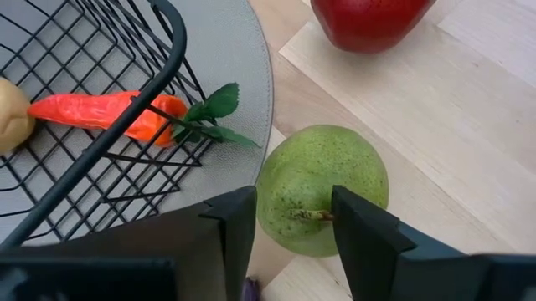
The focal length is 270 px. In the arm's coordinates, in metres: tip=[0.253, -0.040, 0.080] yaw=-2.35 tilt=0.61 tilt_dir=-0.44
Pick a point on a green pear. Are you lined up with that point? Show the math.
Green pear: pixel (322, 188)
Going straight down, the gripper lands at: (296, 194)
Error right in the picture ≈ 0.011 m
Error up in the picture ≈ 0.003 m
Picture right, in the arm's axes = (cos(yaw), sin(yaw)) = (cos(-2.35), sin(-2.35)) = (-0.703, -0.711)
Picture up, in the arm's axes = (-sin(yaw), cos(yaw)) = (0.711, -0.703)
Move = error right × picture right + error up × picture up = 0.011 × (-0.703, -0.711) + 0.003 × (0.711, -0.703) = (-0.006, -0.010) m
Goal = tip + move = (0.253, -0.040) + (-0.006, -0.010) = (0.247, -0.050) m
Distance to move = √((-0.006)² + (-0.010)²) = 0.012 m
Lined up (within 0.02 m)? 0.012 < 0.02, so yes
